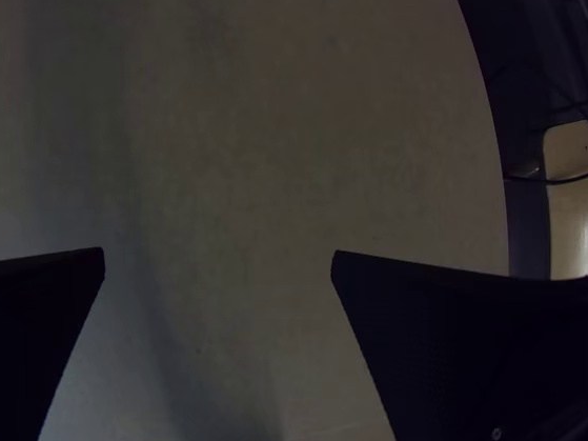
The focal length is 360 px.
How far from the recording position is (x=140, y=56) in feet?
0.785

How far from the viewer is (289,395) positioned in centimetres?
28.5

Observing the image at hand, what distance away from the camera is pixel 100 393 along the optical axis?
260 millimetres

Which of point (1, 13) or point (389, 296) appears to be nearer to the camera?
point (389, 296)

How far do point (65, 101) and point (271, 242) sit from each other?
198 mm

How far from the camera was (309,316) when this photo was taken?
280 millimetres

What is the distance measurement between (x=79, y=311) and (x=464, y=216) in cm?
29.5

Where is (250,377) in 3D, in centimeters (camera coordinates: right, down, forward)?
(-3.0, 13.0, 27.8)

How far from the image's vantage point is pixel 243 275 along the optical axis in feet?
0.880

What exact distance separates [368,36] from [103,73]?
0.218 m

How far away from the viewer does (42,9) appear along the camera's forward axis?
0.714 feet

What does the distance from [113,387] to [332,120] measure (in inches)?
11.30

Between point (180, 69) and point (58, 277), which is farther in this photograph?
point (180, 69)

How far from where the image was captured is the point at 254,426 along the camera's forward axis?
0.932 ft

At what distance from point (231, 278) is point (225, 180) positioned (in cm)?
7.4

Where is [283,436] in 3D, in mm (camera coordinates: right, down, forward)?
(1, 198, 290)

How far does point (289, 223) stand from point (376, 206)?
69mm

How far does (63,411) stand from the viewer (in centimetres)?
25.5

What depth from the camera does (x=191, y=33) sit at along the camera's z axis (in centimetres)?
24.4

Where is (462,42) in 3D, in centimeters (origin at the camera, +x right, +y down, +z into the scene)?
(16.4, -15.3, 28.0)

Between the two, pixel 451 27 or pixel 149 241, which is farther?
pixel 451 27
